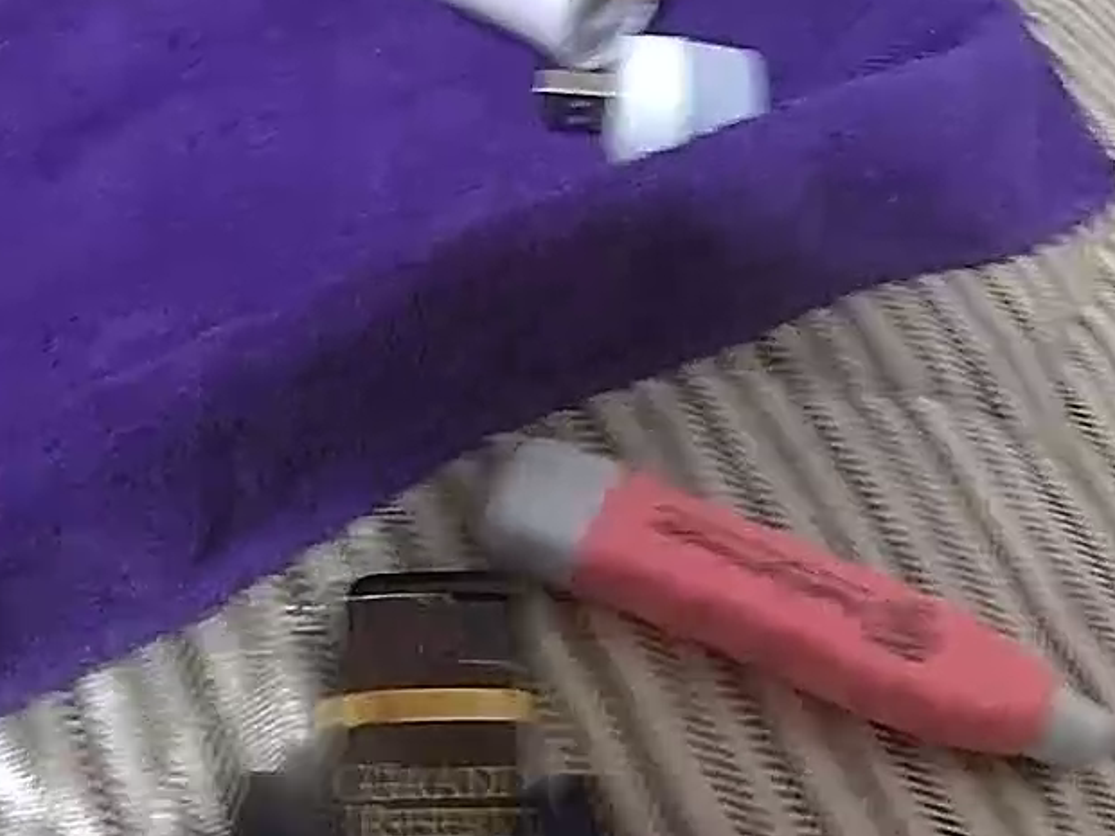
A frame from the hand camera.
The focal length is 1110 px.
Input: If the purple towel near (107, 286) were pushed sideways toward the image's middle, would it go left or right?
Output: right
Input: Which way, right or left, should you tell someone standing in front of the camera and facing it to turn so the pink tube near (790, 601) is straight ahead?
Output: left
